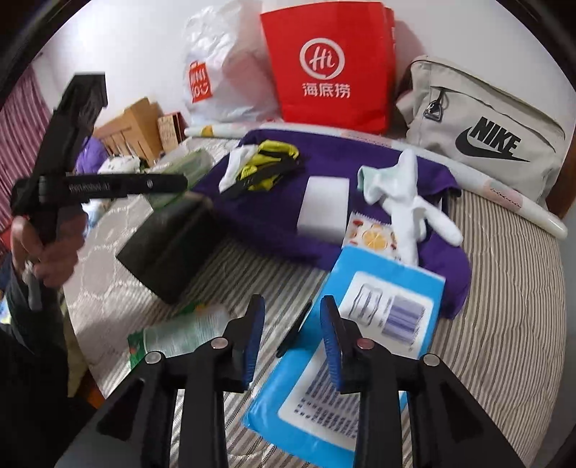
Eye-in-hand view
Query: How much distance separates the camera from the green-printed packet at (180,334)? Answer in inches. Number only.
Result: 7.8
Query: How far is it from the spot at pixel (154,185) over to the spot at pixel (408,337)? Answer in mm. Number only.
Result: 224
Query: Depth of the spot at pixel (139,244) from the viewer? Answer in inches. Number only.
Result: 8.0
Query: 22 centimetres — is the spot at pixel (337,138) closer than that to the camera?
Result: no
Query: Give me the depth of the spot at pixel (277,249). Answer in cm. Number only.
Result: 23.5
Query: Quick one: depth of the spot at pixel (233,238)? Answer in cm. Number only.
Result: 26.8
